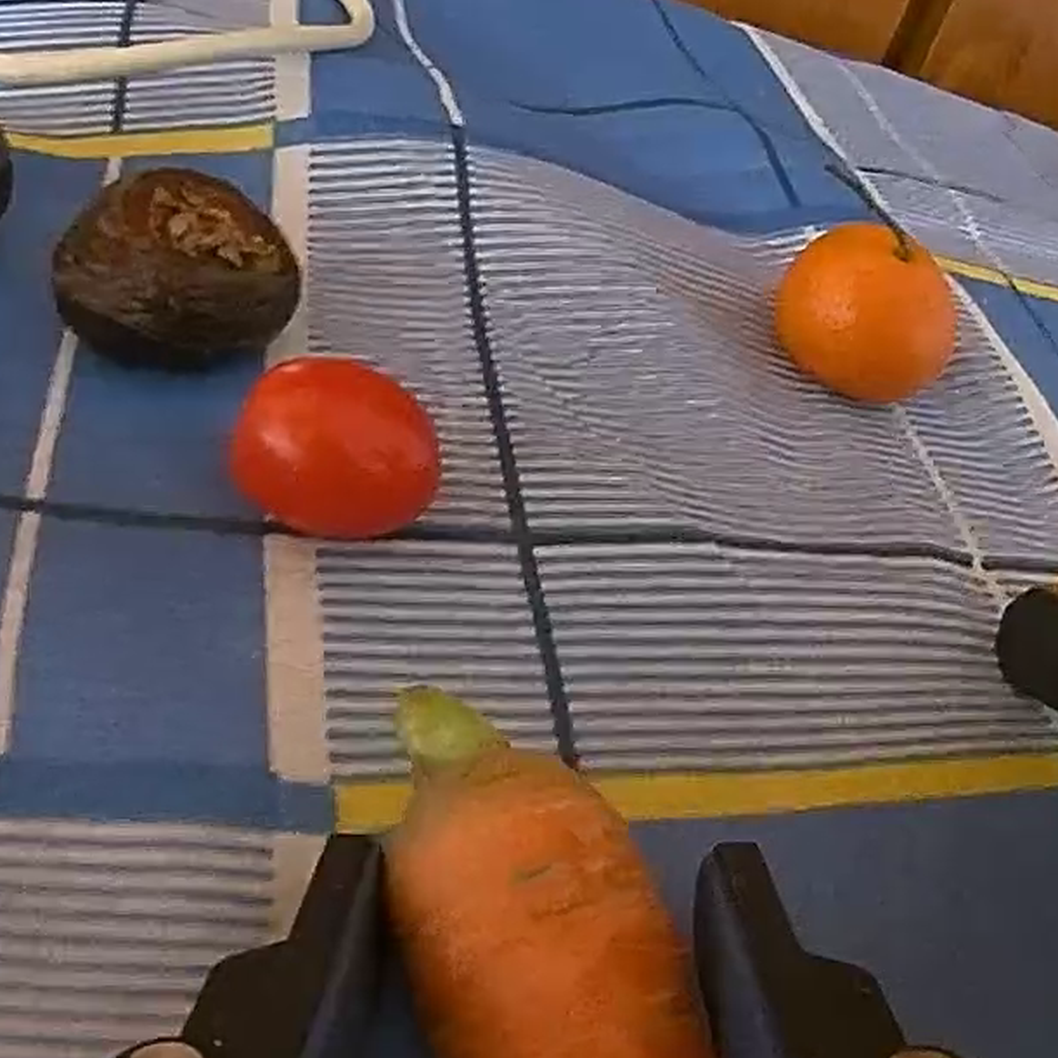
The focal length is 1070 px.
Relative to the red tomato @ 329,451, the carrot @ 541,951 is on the right in the image.
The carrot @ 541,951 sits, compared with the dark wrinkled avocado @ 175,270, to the right in the photo.
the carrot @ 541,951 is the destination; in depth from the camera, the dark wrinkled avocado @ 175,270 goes closer
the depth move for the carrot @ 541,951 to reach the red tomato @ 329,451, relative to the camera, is farther
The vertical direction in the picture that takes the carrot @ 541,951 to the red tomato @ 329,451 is up.
